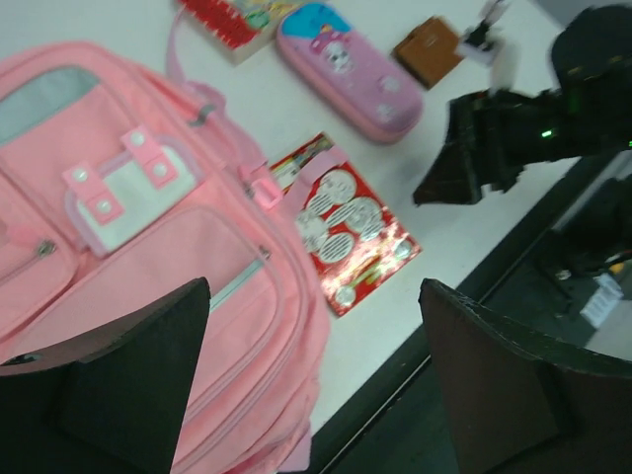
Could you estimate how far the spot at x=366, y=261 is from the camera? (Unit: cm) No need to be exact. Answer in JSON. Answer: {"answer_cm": 46}
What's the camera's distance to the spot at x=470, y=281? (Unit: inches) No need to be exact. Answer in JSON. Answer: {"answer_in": 19}
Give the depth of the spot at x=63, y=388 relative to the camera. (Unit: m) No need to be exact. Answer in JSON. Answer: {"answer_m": 0.06}
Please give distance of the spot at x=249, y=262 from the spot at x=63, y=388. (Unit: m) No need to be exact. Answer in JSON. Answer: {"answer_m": 0.30}
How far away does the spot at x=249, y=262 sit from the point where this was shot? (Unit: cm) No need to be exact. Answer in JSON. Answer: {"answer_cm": 36}
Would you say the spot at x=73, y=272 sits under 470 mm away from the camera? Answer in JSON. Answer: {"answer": true}
